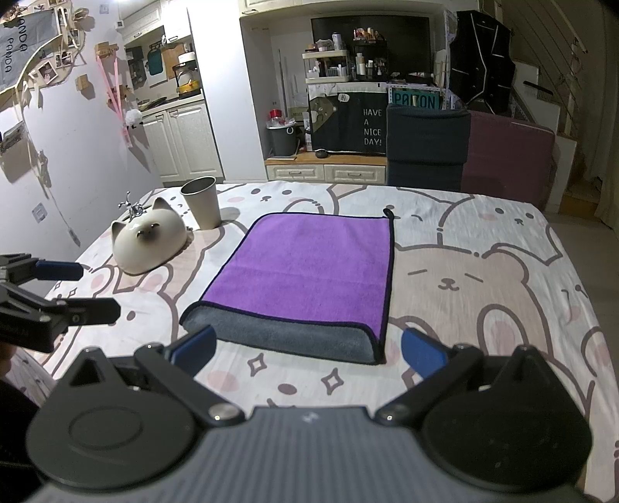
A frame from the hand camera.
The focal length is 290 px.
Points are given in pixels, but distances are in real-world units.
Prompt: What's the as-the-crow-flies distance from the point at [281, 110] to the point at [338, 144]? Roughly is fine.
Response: Around 62 centimetres.

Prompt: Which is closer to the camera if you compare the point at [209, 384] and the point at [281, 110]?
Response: That would be the point at [209, 384].

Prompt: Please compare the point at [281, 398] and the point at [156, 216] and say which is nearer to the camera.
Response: That's the point at [281, 398].

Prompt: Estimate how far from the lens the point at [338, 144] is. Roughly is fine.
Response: About 215 centimetres.

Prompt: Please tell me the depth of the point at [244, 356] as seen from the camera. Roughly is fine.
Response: Depth: 37 centimetres.

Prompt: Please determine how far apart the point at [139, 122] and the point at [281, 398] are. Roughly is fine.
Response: That's roughly 130 centimetres.

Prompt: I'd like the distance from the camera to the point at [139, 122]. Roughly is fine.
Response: I'd say 102 centimetres.

